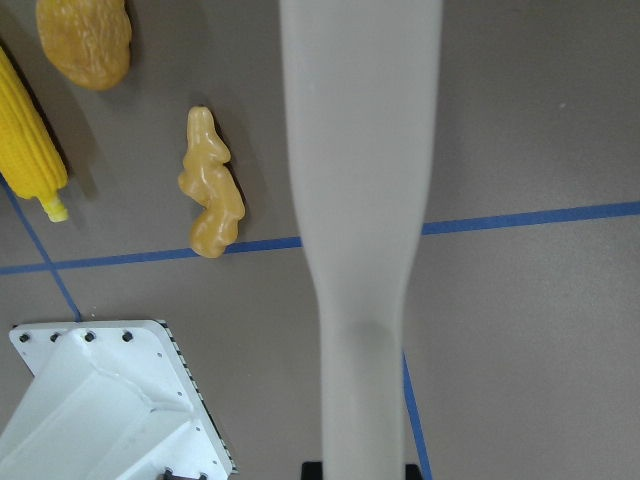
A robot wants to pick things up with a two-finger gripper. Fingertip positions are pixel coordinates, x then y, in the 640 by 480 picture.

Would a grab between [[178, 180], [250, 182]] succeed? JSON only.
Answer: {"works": true}

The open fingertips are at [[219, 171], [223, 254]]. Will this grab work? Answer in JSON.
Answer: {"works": false, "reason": "finger_hits_object"}

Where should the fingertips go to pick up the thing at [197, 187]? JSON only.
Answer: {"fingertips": [[173, 184], [261, 191]]}

